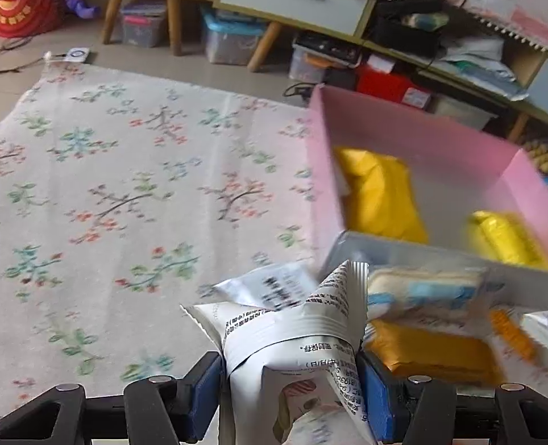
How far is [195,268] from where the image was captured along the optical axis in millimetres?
266

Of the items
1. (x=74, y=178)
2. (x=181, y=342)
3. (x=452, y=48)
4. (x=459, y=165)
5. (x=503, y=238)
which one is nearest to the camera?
(x=181, y=342)

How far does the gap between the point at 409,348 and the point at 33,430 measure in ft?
0.712

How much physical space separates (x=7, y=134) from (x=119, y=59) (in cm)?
86.3

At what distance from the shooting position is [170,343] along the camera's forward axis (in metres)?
0.225

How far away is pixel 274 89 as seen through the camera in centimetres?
112.8

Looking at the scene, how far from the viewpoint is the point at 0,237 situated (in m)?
0.240

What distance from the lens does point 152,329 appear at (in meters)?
0.228

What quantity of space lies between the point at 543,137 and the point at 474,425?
5.299ft

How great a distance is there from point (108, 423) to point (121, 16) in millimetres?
1232

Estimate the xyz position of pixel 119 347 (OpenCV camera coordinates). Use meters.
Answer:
(-0.085, 0.067, 0.215)

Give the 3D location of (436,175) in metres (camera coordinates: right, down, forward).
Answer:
(0.165, -0.050, 0.410)

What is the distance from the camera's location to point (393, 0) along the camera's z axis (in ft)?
3.126

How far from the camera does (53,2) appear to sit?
1048 mm

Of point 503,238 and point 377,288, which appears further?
point 503,238

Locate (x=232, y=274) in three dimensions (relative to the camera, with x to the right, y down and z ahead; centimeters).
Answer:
(-2.7, 3.3, 26.9)

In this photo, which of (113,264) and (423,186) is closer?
(113,264)

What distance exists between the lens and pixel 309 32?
1.088m

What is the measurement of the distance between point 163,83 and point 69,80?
0.323ft

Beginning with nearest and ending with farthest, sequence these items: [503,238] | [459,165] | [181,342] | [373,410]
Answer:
[373,410] → [181,342] → [503,238] → [459,165]

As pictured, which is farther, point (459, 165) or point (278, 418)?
point (459, 165)

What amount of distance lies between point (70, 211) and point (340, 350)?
0.730ft

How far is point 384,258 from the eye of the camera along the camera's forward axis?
0.842ft
